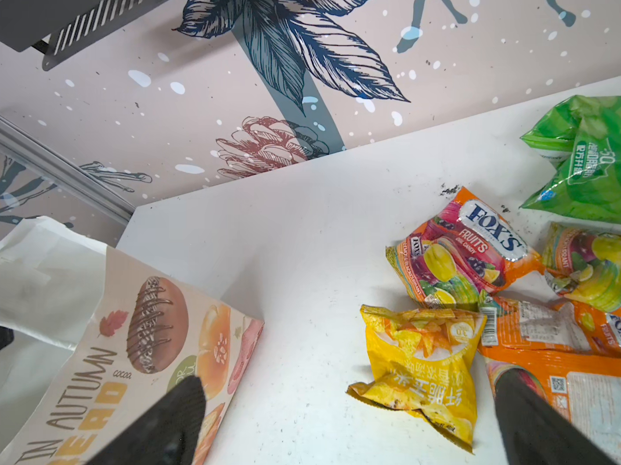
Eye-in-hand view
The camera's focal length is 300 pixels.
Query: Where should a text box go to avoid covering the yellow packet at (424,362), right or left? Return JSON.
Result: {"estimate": "left"}
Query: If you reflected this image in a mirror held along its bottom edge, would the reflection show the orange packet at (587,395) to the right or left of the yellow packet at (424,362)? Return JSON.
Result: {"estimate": "right"}
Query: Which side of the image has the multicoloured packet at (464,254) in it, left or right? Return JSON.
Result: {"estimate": "right"}
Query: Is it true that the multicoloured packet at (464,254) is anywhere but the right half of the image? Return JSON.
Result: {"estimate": "no"}
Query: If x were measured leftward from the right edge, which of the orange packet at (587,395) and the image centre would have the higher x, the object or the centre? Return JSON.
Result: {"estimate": "the centre"}
